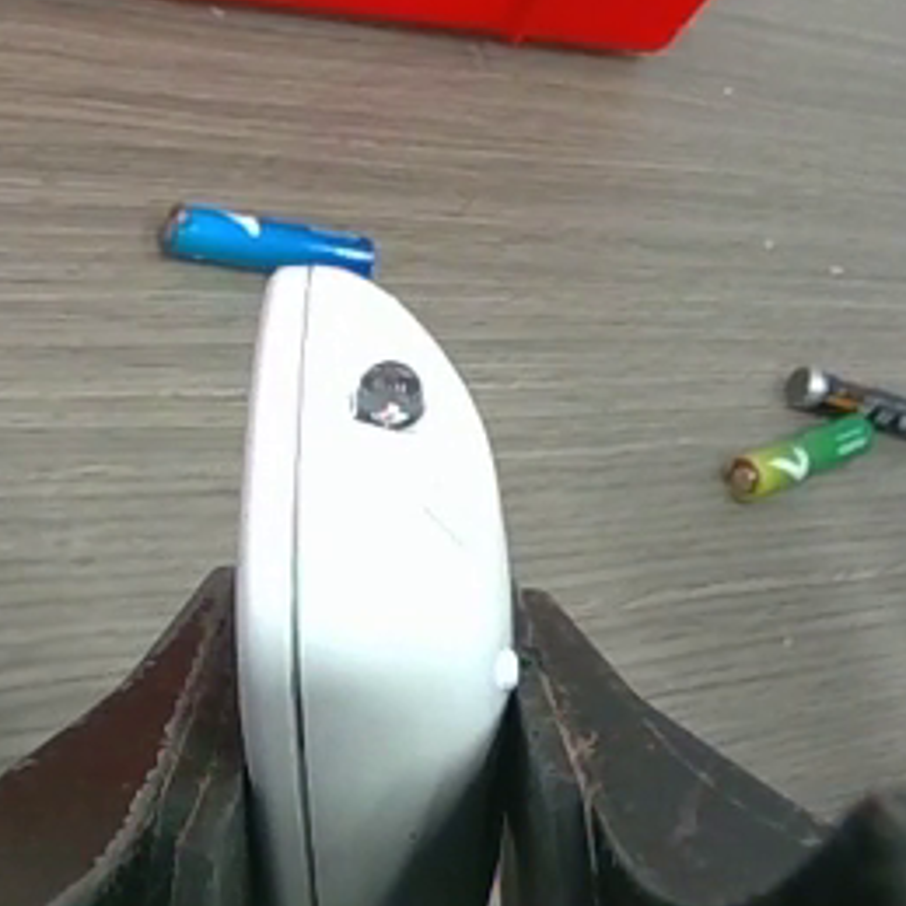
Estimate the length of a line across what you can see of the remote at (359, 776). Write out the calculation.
Physical size ≈ 1.9 cm
Edges: (250, 776), (494, 776)
Size in the image = 494 - 250 = 244 px
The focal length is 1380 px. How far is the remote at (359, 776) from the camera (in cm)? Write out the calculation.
Distance = focal length * physical size / size in the image = 1380 * 1.9 / 244 = 10.7 cm
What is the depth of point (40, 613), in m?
0.22
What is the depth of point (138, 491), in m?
0.24
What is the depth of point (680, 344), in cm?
32.4
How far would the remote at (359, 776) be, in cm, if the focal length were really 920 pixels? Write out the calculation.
Distance = focal length * physical size / size in the image = 920 * 1.9 / 244 = 7.2 cm
